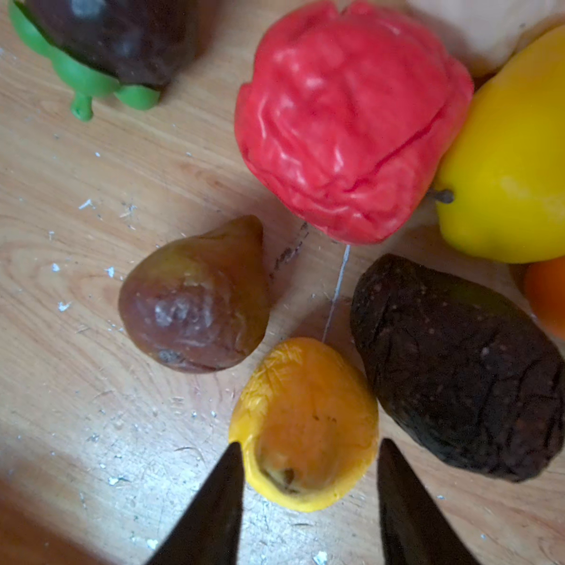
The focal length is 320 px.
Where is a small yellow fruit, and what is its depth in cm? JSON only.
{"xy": [304, 421], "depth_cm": 10.3}
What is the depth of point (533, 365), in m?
0.094
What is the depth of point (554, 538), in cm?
14.8
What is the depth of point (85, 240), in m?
0.154
